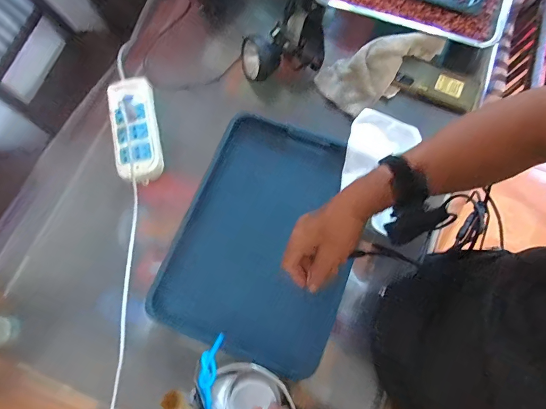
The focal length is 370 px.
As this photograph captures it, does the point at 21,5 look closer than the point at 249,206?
No

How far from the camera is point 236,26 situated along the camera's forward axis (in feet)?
2.711

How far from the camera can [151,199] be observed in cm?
77.0

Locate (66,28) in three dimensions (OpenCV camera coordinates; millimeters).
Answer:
(-661, -567, 1231)

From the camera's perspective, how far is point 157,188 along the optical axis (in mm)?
782

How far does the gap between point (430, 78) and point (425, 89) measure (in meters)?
0.023

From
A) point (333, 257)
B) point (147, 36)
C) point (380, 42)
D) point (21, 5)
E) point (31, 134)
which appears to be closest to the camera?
point (333, 257)

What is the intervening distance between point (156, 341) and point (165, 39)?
63.2 cm

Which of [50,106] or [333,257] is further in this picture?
[50,106]

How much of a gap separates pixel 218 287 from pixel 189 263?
0.065 metres

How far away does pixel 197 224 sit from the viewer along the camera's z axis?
66.8 centimetres

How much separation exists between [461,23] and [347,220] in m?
0.536

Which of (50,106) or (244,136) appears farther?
(50,106)

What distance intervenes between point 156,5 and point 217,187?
17.66 inches

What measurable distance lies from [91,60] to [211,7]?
2.351ft

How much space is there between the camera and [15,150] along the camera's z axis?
121.2cm

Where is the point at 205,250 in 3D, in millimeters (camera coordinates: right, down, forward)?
(-118, 83, 659)

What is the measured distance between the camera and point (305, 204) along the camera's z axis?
2.266ft

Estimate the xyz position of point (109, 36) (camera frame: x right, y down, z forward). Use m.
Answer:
(-0.581, -0.601, 1.359)

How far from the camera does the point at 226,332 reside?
0.612m

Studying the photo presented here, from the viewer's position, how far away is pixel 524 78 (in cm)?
69.2

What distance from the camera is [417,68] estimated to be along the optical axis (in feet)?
2.237

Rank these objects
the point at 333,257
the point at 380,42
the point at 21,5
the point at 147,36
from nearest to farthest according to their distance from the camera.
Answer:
1. the point at 333,257
2. the point at 380,42
3. the point at 147,36
4. the point at 21,5
